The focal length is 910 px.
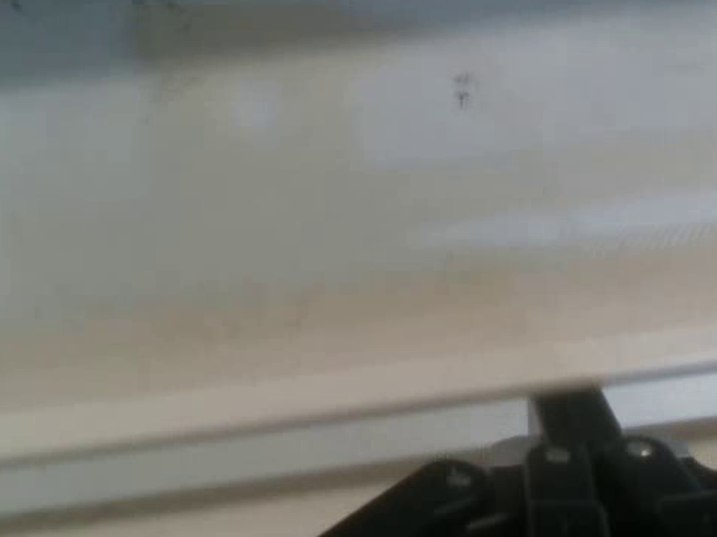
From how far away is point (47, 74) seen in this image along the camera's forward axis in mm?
365

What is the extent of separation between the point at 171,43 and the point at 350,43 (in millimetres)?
70

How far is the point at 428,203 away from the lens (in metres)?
0.337

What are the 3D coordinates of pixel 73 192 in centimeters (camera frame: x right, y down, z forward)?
(-10.6, -2.8, 34.7)

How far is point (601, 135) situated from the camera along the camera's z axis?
34.2 cm

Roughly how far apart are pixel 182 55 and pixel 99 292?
100 mm

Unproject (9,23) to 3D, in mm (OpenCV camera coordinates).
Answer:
(-138, -98, 374)

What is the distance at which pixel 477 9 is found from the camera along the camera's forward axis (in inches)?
14.30

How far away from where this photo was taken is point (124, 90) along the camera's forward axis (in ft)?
1.182

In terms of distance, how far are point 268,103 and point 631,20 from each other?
0.146 m

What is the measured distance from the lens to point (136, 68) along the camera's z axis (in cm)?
36.3

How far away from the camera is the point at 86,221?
0.342 meters

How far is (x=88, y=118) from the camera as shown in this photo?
1.171ft

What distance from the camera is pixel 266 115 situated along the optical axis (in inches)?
13.91

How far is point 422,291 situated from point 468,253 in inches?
0.86

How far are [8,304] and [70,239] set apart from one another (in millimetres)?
31

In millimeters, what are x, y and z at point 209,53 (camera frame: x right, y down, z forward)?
(-58, -84, 364)

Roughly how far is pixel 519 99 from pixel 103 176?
0.160 meters
